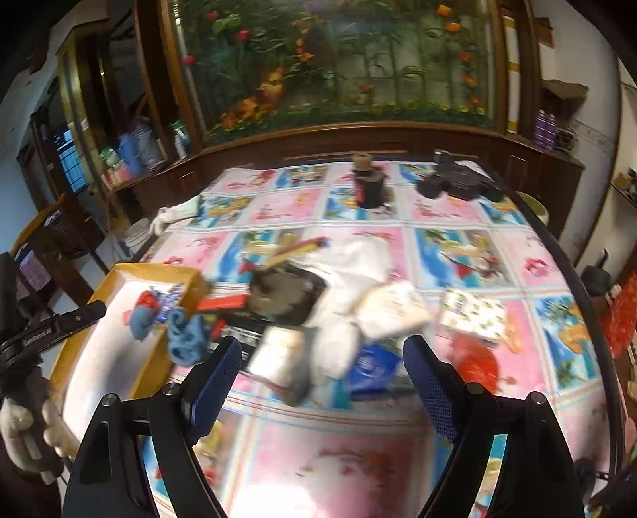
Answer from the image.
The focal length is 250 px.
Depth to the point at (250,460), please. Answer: About 0.16 metres
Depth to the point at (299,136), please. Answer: About 1.12 metres
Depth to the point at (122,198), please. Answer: About 1.48 metres
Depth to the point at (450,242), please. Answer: About 0.32 metres
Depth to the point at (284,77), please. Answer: About 0.95 metres
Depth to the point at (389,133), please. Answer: About 1.03 metres
